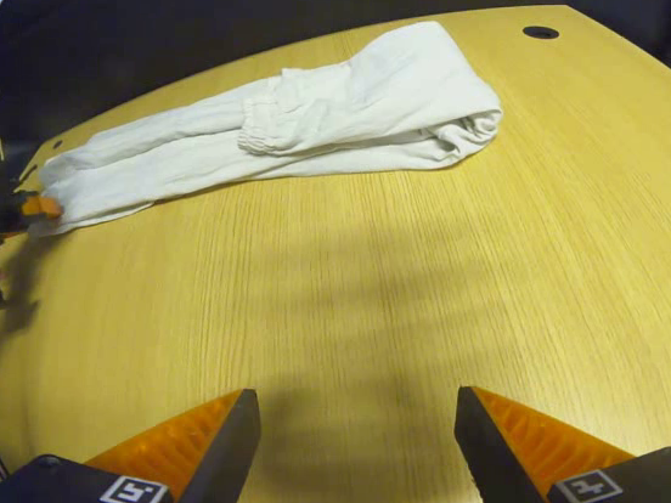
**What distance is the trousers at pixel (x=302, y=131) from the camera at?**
Approximately 348 millimetres.

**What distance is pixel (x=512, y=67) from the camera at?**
Approximately 401 millimetres.

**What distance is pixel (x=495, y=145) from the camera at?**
Approximately 332 millimetres.

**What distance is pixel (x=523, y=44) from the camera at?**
Approximately 431 millimetres.

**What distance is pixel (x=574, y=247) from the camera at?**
Approximately 254 millimetres.

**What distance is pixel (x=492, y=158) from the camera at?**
Approximately 323 millimetres.

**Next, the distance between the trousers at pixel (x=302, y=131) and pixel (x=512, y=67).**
Approximately 291 millimetres.

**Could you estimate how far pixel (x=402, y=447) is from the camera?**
Approximately 207 millimetres.

